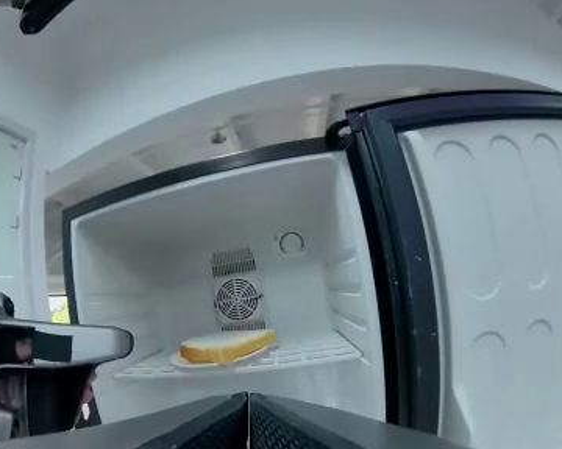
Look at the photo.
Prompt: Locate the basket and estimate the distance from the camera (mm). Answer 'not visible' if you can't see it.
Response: not visible

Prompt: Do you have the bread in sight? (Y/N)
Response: Y

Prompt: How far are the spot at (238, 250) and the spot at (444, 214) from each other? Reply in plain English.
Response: ~358 mm

